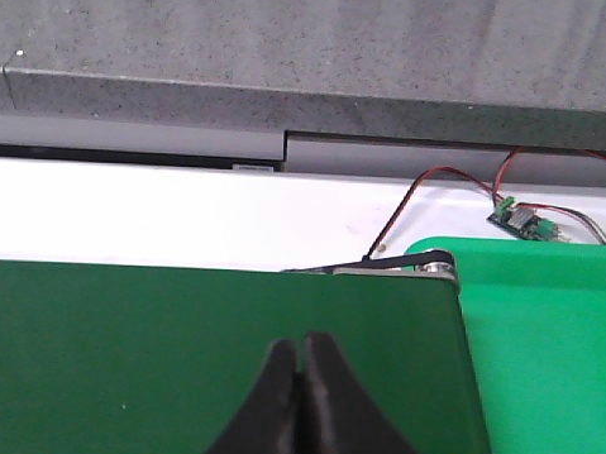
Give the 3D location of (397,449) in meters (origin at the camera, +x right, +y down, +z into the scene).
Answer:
(0.011, 0.027, 0.076)

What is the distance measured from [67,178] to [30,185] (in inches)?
1.17

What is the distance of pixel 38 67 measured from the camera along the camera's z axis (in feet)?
1.632

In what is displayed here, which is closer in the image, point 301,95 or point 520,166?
point 301,95

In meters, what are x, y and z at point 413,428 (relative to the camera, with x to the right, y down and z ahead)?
(0.055, 0.101, 0.316)

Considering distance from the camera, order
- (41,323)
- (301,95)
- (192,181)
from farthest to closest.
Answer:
(192,181) > (301,95) > (41,323)

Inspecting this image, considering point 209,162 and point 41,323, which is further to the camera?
point 209,162

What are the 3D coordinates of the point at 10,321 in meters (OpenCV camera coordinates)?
(-0.162, 0.052, 0.347)

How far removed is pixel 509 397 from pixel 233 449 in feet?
1.204

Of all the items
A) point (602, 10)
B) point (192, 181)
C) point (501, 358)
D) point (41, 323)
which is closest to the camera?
point (41, 323)

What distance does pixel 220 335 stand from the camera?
1.147 feet

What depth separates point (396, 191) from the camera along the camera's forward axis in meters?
0.559

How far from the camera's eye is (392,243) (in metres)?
0.510

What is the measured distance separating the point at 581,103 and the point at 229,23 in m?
0.314

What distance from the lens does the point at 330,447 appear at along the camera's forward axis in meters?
0.077

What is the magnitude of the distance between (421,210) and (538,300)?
12.4 centimetres

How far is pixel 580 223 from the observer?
536 millimetres

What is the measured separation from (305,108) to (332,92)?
0.082ft

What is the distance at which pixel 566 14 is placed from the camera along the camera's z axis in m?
0.633

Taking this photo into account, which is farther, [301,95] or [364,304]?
[301,95]

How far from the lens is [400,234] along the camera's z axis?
20.39 inches

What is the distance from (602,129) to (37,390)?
0.454 meters

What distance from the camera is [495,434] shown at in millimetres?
386
